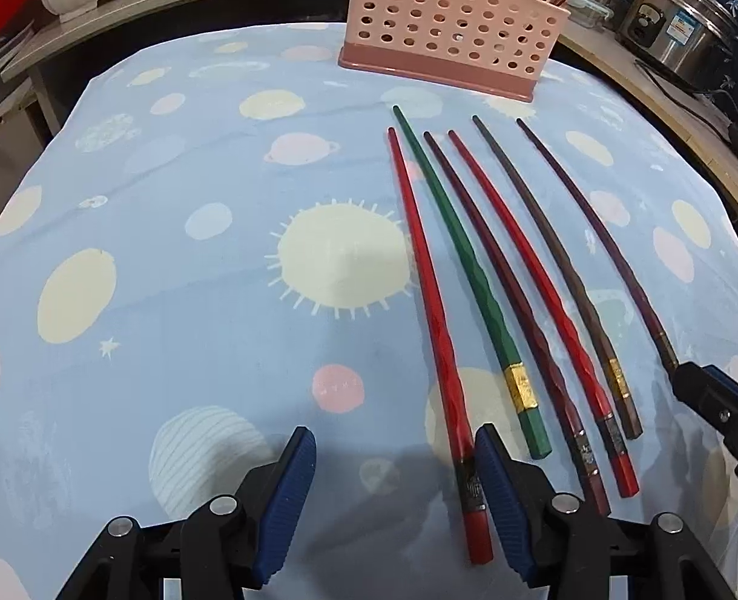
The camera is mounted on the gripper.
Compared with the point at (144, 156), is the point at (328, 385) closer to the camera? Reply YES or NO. YES.
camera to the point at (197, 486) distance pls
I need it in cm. 10.9 cm.
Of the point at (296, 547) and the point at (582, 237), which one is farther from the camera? The point at (582, 237).
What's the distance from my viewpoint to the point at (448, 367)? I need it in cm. 14.1 cm.
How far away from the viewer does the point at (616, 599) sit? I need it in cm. 9.1 cm.
